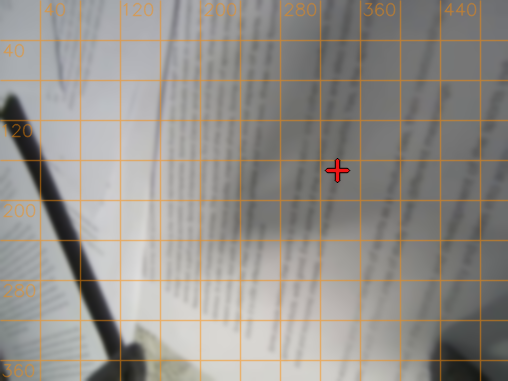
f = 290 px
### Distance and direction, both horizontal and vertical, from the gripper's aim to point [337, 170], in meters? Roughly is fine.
0.02 metres to the right, then 0.05 metres up

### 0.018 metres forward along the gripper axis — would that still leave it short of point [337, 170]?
Yep

